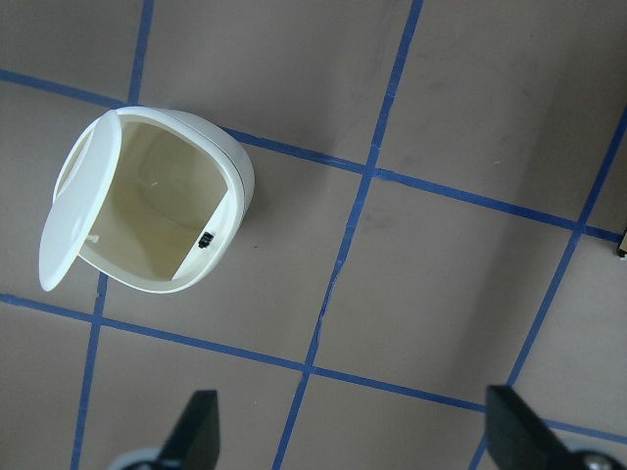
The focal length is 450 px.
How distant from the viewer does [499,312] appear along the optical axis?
514mm

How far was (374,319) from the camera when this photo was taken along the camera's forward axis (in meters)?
0.514

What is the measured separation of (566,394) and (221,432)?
16.58 inches

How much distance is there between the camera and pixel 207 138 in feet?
1.091

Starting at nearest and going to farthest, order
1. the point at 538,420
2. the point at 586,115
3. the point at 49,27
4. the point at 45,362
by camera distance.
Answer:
the point at 538,420 → the point at 49,27 → the point at 586,115 → the point at 45,362

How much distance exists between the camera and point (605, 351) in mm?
529

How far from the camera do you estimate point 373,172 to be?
0.468 metres

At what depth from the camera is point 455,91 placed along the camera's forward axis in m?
0.447

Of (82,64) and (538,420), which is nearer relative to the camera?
(538,420)

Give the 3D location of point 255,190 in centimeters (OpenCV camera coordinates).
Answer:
(-6.7, -4.3, 47.1)

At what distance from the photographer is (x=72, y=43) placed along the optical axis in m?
0.428

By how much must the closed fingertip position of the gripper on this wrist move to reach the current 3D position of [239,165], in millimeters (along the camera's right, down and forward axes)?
(-77, -115, 215)

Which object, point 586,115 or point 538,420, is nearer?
point 538,420

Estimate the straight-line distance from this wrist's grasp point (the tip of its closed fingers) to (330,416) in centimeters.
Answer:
42.3

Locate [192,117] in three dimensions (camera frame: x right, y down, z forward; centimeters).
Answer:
(-11.0, -10.0, 39.3)

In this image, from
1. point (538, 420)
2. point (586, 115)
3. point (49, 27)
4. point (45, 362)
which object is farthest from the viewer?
point (45, 362)

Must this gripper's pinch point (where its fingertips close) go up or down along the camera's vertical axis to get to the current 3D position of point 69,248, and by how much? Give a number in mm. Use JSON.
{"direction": "up", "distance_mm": 51}

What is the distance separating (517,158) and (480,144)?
0.139 feet

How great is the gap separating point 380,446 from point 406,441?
32 mm

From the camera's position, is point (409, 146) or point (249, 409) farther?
point (249, 409)

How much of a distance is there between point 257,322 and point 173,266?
0.477 feet

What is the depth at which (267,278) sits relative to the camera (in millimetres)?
498

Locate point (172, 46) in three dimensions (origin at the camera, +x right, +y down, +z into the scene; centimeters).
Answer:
(-13.9, -17.7, 43.0)

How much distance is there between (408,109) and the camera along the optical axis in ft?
1.479

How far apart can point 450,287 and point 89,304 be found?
0.403 metres

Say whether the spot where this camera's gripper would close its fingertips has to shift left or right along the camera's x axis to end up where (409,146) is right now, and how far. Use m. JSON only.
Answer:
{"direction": "right", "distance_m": 0.080}

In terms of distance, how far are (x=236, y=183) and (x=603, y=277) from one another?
424 mm
